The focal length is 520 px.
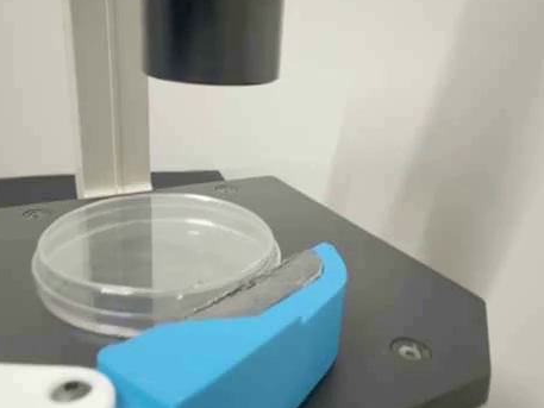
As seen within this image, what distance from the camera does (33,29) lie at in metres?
0.737

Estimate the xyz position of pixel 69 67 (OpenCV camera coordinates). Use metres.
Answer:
(-0.107, -0.073, 0.274)

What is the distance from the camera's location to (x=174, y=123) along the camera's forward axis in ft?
2.202

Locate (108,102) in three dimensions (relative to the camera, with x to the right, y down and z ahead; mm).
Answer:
(-89, -55, 282)

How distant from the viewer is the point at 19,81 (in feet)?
2.494

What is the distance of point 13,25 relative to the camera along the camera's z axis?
727mm

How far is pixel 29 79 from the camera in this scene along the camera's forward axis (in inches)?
30.01

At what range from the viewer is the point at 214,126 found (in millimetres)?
612

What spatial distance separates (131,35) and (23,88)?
22.76 inches

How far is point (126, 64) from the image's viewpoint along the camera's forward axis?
0.917 feet

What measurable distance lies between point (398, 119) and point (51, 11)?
578 millimetres

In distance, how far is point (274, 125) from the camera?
51.4 centimetres
